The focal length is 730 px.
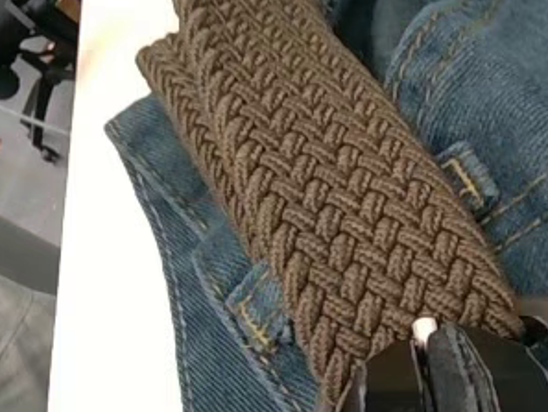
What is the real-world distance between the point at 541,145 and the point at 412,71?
47 millimetres

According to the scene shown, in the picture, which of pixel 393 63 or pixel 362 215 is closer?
pixel 362 215

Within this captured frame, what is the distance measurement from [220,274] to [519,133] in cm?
8.1

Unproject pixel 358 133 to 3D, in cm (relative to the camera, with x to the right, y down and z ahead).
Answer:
(1.4, -1.2, 12.1)

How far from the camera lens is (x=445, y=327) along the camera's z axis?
8.3cm

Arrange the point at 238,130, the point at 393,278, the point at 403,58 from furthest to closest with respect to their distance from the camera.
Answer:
the point at 403,58 > the point at 238,130 > the point at 393,278

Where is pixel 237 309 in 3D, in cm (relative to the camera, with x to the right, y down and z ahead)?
(-0.8, 2.3, 16.4)

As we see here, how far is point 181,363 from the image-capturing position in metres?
0.18

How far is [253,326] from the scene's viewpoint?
155mm

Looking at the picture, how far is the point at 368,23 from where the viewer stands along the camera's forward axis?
8.10 inches

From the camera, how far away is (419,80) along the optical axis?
0.16 meters

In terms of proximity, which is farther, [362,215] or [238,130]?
[238,130]

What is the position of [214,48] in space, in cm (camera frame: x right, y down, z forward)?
(-1.1, -3.1, 15.1)

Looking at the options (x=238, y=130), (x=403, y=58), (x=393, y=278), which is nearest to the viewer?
(x=393, y=278)

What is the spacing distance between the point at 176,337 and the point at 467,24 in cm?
10.5

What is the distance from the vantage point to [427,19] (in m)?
0.18

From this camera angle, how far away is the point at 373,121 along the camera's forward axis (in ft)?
0.41

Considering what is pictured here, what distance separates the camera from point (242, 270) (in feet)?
0.56

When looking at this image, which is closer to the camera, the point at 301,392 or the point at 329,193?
the point at 329,193

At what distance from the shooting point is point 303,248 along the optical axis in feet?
0.35

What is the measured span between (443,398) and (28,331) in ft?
2.40
